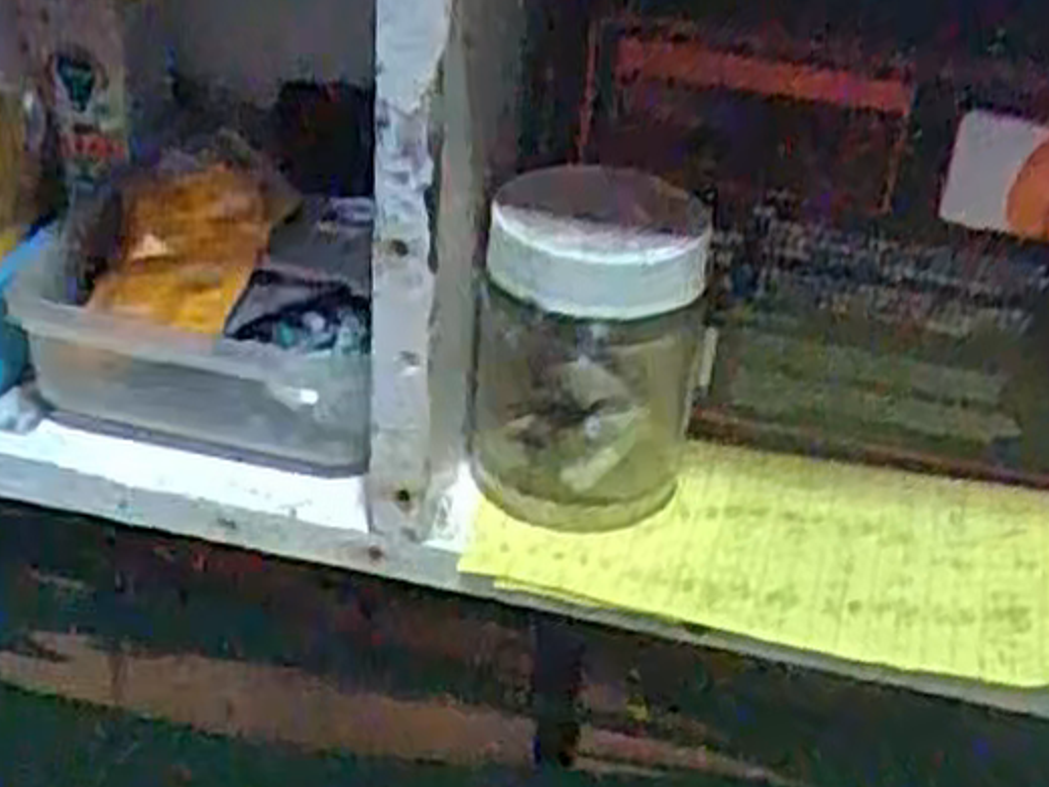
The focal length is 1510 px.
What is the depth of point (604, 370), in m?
0.479
